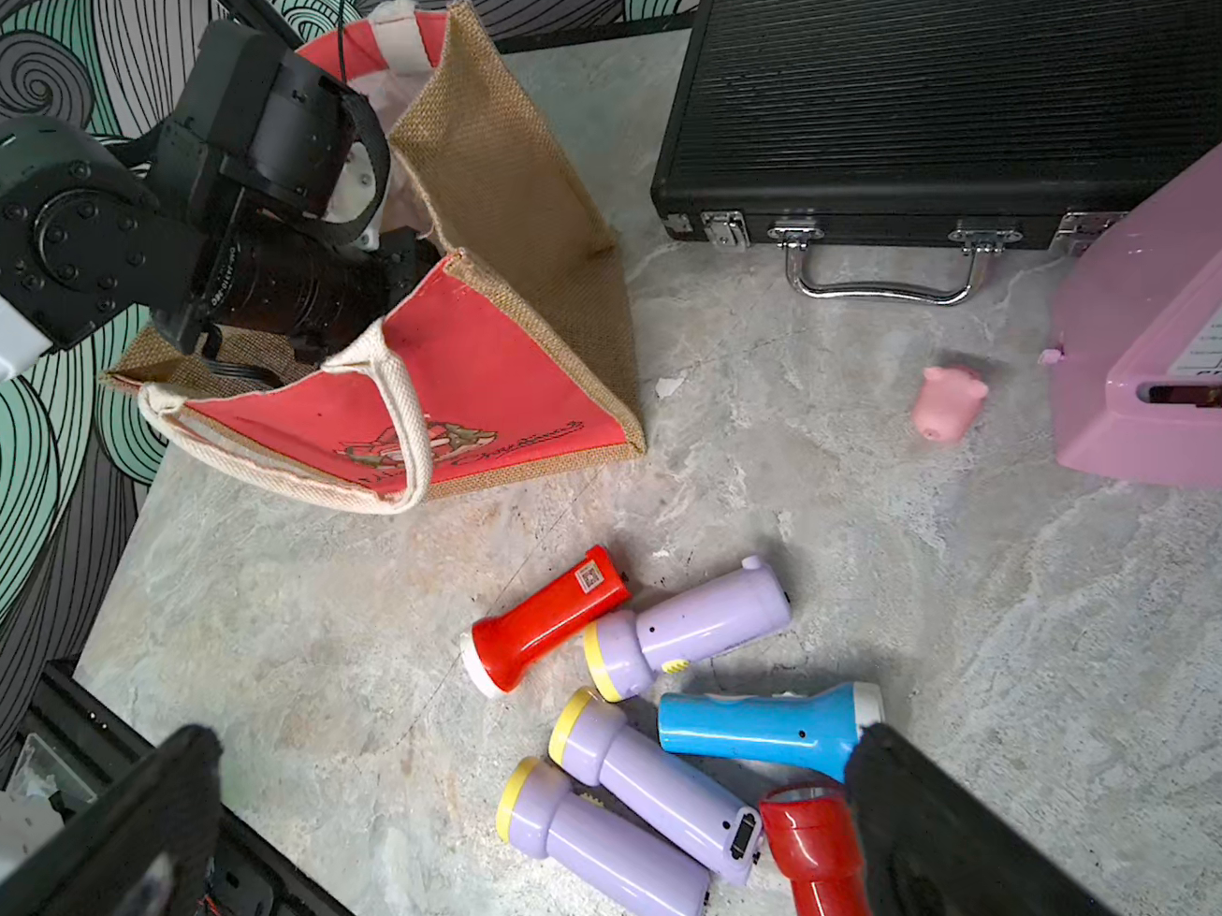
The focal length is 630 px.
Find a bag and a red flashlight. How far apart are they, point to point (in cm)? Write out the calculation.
Bag: pixel (487, 387), depth ~ 36.4 cm
Red flashlight: pixel (505, 640), depth ~ 42.1 cm
Difference in the image plane ~ 15.6 cm
Depth difference = 42.1 - 36.4 = 5.7 cm
Straight-line distance = sqrt(difference in the image plane**2 + depth difference**2) = sqrt(15.6**2 + 5.7**2) = 16.6 cm
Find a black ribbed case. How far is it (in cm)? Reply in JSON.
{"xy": [985, 64], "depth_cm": 37.2}
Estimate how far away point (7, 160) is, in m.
0.23
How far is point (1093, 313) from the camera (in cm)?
29.2
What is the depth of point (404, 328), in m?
0.30
